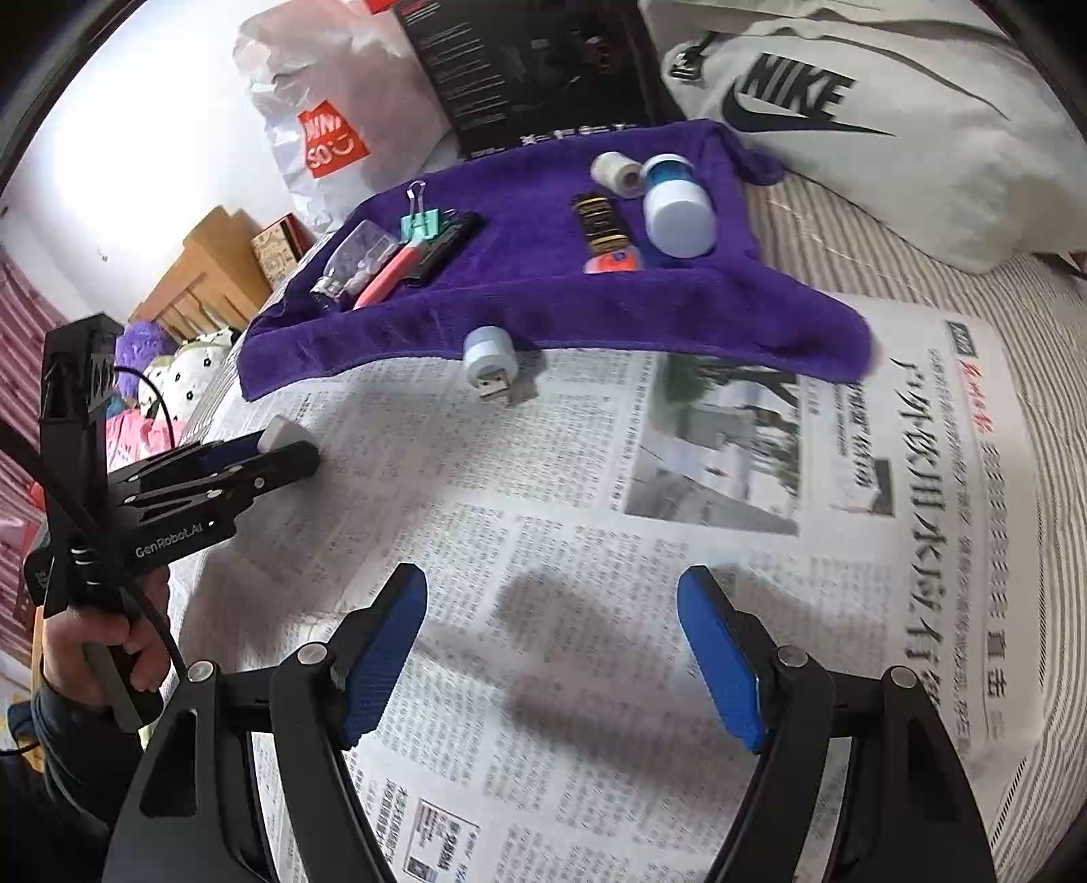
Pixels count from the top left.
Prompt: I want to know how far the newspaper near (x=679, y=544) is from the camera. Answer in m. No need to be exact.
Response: 0.13 meters

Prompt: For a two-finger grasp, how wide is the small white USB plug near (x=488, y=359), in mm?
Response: 24 millimeters

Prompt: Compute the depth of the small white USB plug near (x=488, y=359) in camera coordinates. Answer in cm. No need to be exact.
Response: 17 centimeters

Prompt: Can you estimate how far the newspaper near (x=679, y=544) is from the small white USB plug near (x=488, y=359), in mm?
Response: 107 millimeters

